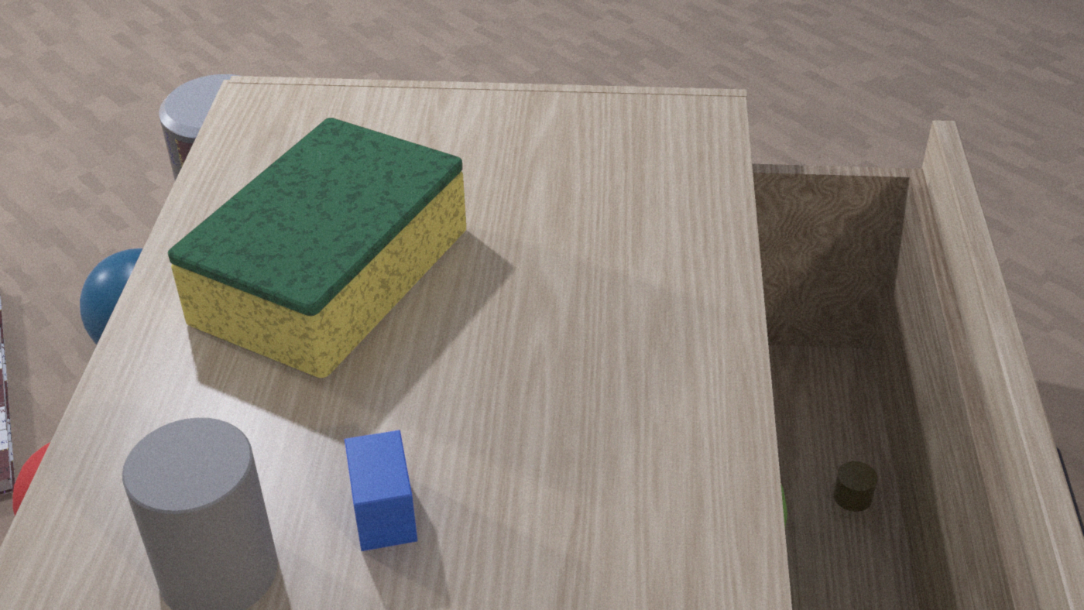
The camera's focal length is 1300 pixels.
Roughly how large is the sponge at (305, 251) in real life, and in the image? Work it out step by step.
Actual size ~ 11.9 cm
Endpoints: (223, 339), (410, 141)
Size in pixels = sqrt((410 - 223)**2 + (339 - 141)**2) = 272 px
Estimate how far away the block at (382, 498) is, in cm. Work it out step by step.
Actual size ~ 3.9 cm
Endpoints: (371, 434), (390, 545)
Size in pixels = sqrt((390 - 371)**2 + (545 - 434)**2) = 113 px
Depth = focal length * actual size / size in pixels = 1300 * 3.9 / 113 = 44.9 cm
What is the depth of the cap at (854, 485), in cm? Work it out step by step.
Actual size ~ 2.5 cm
Endpoints: (849, 510), (860, 462)
Size in pixels = sqrt((860 - 849)**2 + (510 - 462)**2) = 49 px
Depth = focal length * actual size / size in pixels = 1300 * 2.5 / 49 = 66.3 cm
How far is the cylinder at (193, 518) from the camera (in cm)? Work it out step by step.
Actual size ~ 3.9 cm
Endpoints: (139, 531), (264, 502)
Size in pixels = sqrt((264 - 139)**2 + (531 - 502)**2) = 128 px
Depth = focal length * actual size / size in pixels = 1300 * 3.9 / 128 = 39.6 cm
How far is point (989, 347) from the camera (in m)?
0.550
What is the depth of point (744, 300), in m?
0.549
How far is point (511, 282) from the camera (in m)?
0.560
